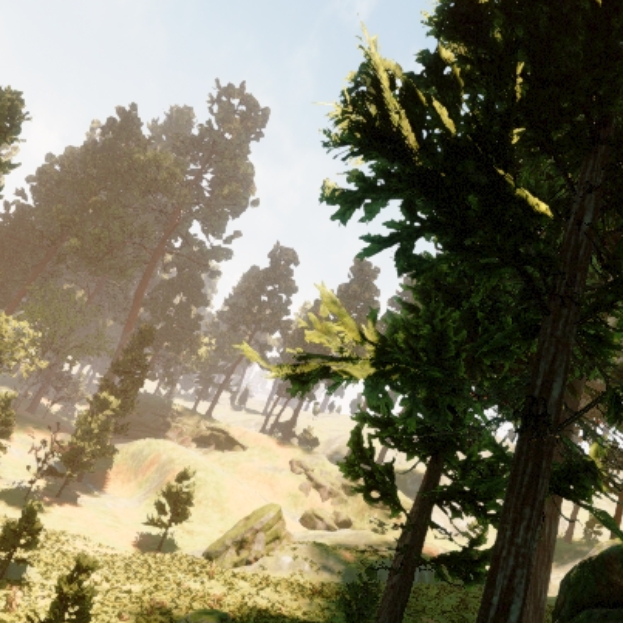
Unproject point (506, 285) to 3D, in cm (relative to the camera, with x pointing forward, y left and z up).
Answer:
(1781, -708, 92)

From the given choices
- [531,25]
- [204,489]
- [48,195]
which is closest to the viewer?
[531,25]

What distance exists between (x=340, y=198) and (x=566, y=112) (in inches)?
143

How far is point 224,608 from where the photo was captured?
23.8 metres

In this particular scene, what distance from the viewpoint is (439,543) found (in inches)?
2214

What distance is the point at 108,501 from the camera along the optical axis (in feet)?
148

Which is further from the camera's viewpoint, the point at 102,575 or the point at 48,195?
the point at 48,195

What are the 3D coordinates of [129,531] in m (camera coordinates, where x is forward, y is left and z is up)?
(38.92, 14.37, -17.43)

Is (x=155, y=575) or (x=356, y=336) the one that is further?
(x=155, y=575)

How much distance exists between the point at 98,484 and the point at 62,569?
2720cm

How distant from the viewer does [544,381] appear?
22.6ft

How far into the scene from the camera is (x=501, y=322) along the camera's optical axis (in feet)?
60.6

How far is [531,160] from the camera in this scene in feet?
27.9

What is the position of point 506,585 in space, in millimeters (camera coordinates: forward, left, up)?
(6063, -2451, -3440)

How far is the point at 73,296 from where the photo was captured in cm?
6498

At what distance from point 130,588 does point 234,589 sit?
5.52 metres

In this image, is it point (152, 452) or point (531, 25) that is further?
point (152, 452)

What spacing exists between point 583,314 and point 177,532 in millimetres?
40234

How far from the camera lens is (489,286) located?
7.75m

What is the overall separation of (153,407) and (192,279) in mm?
19252

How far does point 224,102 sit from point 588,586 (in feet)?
244

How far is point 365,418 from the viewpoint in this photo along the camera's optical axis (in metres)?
17.4

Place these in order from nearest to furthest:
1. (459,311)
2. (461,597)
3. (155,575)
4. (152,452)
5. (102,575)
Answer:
1. (459,311)
2. (102,575)
3. (155,575)
4. (461,597)
5. (152,452)
